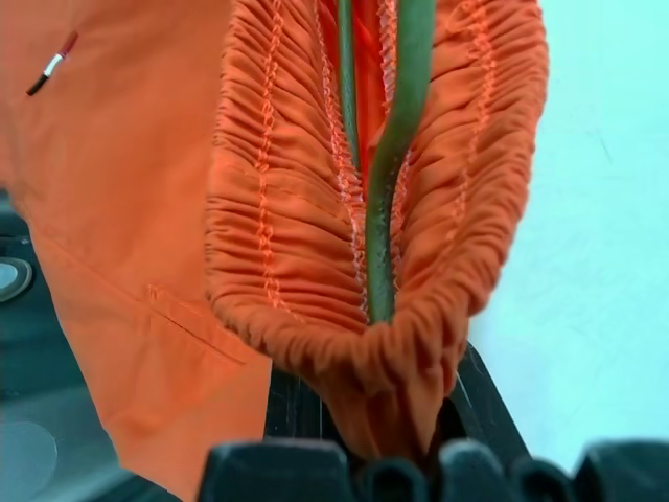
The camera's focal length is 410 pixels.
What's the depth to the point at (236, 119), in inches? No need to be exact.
Looking through the camera, the point at (236, 119) is about 3 in away.
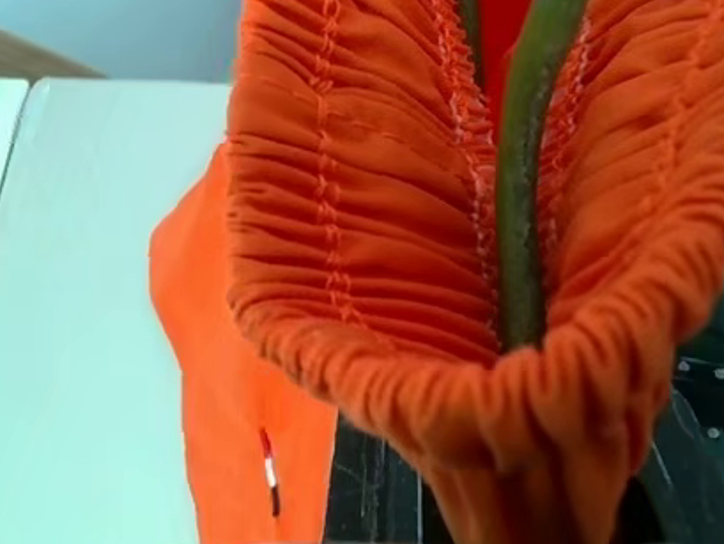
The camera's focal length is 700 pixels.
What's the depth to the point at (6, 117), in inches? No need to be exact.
Looking through the camera, the point at (6, 117) is about 22 in away.
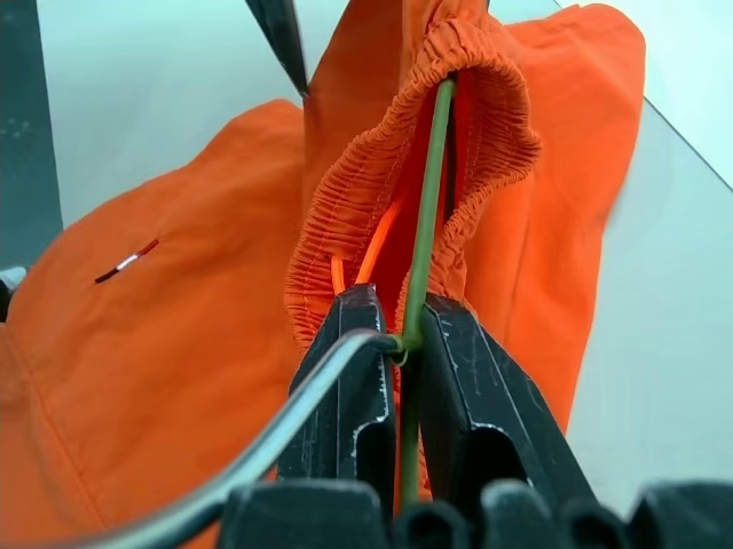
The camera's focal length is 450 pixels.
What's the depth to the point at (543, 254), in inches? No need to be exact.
Looking through the camera, the point at (543, 254) is about 9 in away.
